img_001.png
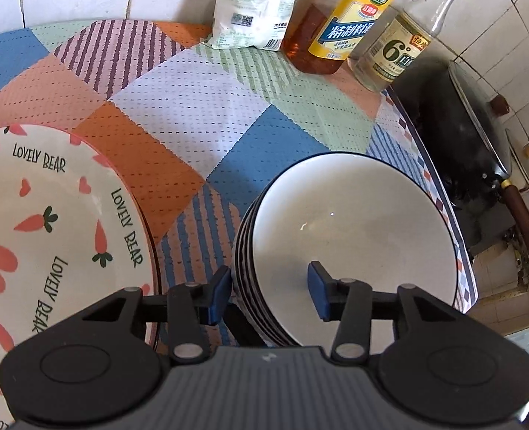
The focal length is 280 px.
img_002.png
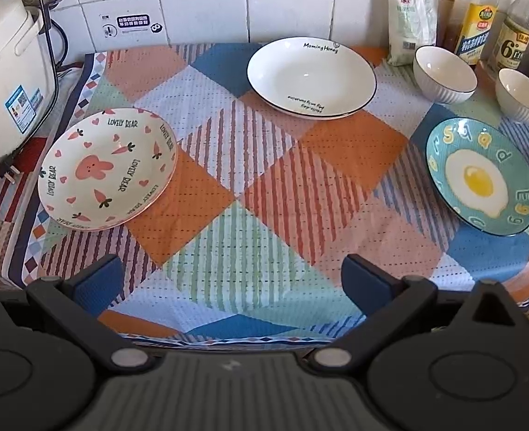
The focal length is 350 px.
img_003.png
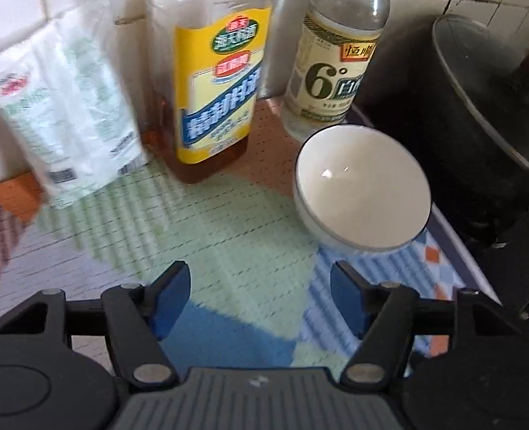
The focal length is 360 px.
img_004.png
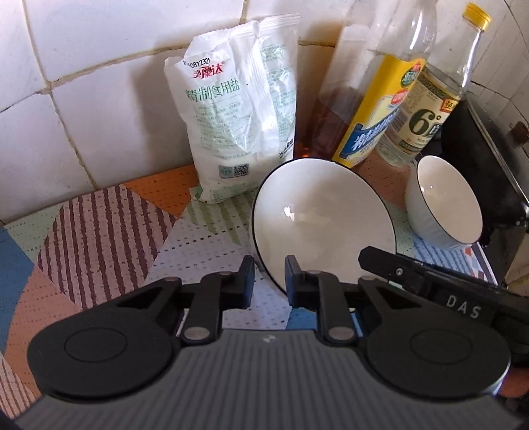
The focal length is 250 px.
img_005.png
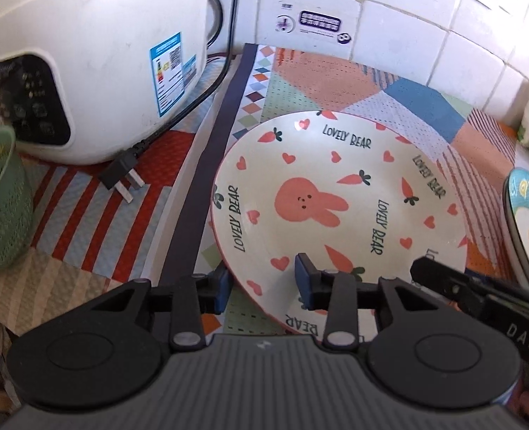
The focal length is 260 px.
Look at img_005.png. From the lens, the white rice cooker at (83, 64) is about 12 cm away.
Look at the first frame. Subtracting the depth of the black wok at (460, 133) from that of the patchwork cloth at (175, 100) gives -12 cm.
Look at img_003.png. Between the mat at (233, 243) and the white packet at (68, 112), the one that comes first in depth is the white packet.
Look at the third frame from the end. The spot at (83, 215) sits 29 cm from the camera.
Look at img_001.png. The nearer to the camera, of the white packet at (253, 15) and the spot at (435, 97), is the white packet at (253, 15).
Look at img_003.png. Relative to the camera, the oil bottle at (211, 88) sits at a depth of 23 cm.
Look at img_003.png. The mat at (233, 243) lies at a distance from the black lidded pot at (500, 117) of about 28 cm.
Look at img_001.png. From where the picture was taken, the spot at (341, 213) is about 17 cm away.
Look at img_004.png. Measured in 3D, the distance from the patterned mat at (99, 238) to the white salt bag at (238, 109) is 17 cm.
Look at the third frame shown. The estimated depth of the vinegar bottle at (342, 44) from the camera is 26 cm.
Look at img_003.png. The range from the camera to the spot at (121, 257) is 28 cm.
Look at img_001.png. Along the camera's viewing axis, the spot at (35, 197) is 14 cm out.
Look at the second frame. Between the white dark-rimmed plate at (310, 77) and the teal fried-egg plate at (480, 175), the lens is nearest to the teal fried-egg plate.
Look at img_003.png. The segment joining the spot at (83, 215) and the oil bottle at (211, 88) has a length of 16 cm.
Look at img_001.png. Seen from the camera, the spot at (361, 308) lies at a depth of 8 cm.
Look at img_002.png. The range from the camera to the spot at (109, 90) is 53 cm.
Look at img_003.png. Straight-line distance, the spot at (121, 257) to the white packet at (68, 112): 12 cm.
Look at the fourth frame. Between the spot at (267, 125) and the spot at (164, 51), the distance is 10 cm.
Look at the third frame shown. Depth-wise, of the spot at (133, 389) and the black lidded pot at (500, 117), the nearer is the spot at (133, 389).
